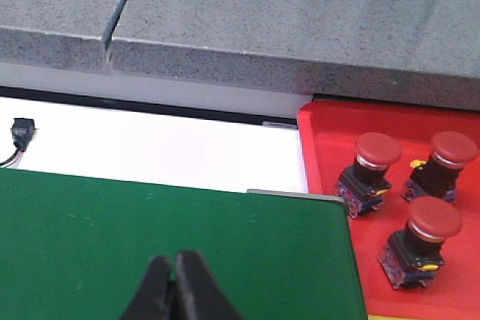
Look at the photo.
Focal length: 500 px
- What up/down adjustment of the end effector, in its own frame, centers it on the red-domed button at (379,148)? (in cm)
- down by 7.2 cm
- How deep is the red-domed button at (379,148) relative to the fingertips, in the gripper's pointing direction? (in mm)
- 305 mm
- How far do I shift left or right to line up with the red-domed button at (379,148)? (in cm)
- right by 17.2 cm
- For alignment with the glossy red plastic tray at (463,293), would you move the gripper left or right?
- right
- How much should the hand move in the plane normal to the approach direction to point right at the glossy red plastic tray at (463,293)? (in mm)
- right by 235 mm; down by 178 mm
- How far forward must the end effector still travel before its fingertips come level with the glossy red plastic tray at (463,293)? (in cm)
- 25.1 cm
